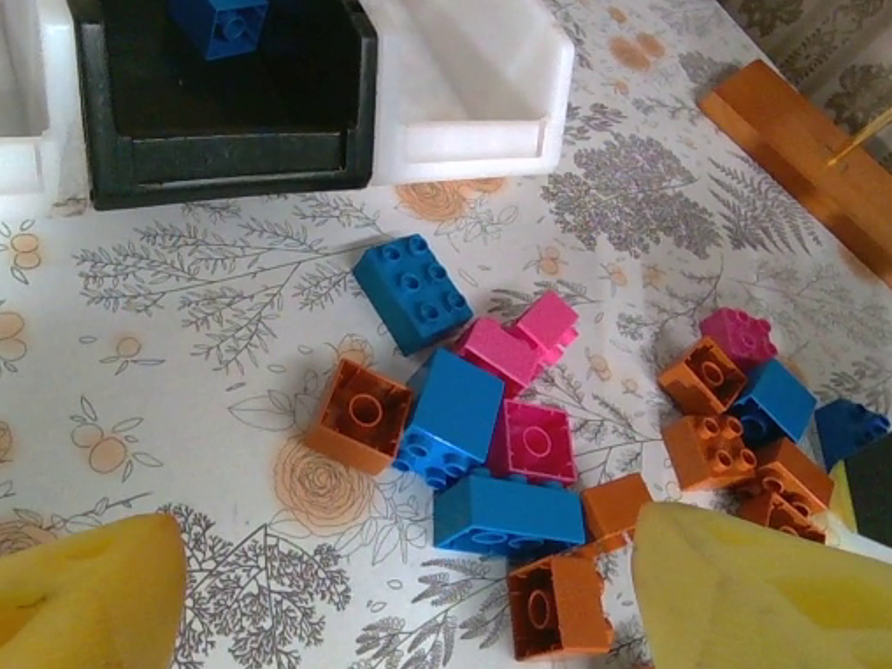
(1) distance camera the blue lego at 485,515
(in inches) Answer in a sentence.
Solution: The range from the camera to the blue lego at 485,515 is 9.6 inches.
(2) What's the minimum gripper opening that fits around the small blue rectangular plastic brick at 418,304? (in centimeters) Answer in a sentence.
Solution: Width-wise, the small blue rectangular plastic brick at 418,304 comes in at 3.5 centimeters.
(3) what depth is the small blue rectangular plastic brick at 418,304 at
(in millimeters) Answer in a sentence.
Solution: In camera coordinates, the small blue rectangular plastic brick at 418,304 has a depth of 300 millimeters.
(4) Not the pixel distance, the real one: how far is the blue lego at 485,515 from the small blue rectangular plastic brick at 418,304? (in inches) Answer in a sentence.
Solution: As the crow flies, the blue lego at 485,515 to the small blue rectangular plastic brick at 418,304 is 3.8 inches.
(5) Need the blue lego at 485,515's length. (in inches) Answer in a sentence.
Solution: In the real world, the longest dimension of the blue lego at 485,515 is about 2.2 inches.
